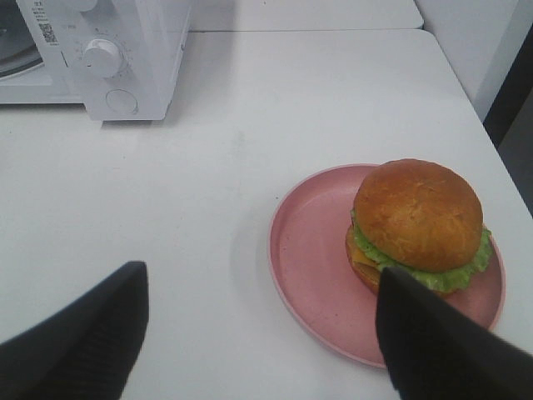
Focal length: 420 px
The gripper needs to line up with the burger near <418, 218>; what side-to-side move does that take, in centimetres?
12 cm to the right.
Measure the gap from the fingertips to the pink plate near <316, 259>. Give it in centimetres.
About 28 cm.
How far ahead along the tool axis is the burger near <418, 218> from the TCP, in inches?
About 7 in.
